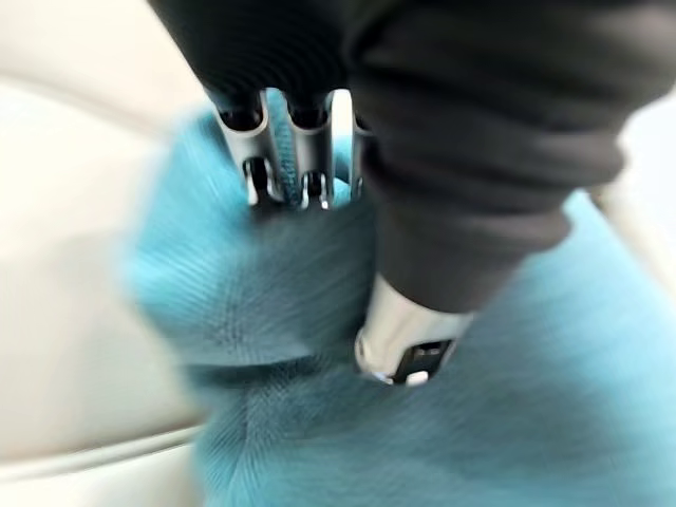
### Is the distance from the camera to point [443, 350] smaller than the distance from the camera to point [636, 74]?
no

### Tell me the distance from the viewpoint to point [481, 255]. I need it in m.
It's 0.066m away.

### Does point [514, 246] appear closer to the camera than point [604, 490] in this picture?
yes

### what is distance of point [642, 327] to the camera
I need it in m.
Its depth is about 0.109m.

### Check whether the distance from the camera to point [410, 348] is below 0.2m.
yes

### Any idea how far point [443, 350] is from point [481, 255] (m)?
The distance is about 0.036m.

